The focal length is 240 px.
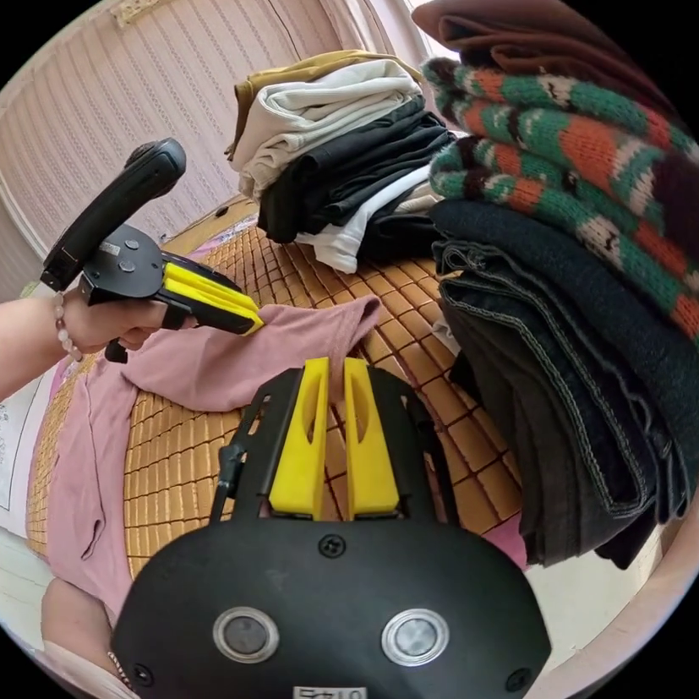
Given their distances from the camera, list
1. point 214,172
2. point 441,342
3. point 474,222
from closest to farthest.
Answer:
point 474,222 → point 441,342 → point 214,172

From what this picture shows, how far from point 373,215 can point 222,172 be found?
1508 millimetres

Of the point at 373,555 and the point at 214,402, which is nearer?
the point at 373,555

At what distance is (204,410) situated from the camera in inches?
9.02

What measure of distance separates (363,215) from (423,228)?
0.08m

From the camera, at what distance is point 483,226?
0.12 metres

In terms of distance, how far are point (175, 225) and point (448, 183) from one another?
1881mm

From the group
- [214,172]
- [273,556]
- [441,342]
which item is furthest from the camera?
[214,172]

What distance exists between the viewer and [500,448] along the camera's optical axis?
0.15m

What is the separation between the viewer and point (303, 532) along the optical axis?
0.146ft

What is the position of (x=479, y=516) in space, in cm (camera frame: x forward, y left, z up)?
(12.6, -9.3, -11.5)

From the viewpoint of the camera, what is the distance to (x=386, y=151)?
10.67 inches

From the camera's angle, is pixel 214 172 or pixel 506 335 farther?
pixel 214 172

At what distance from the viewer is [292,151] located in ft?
0.81

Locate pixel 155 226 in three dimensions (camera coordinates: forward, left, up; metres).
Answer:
(1.202, 1.358, 0.900)

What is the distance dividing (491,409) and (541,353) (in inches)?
2.20

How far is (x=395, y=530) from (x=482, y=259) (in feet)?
0.50

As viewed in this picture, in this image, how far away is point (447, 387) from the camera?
19.4 cm

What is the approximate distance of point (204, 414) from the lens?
0.23 metres

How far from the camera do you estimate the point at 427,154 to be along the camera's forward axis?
29.0cm

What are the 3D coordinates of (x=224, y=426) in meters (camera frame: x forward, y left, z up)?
(0.215, 0.129, -0.079)

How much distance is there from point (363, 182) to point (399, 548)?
0.38 meters

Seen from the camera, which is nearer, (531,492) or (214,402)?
(531,492)
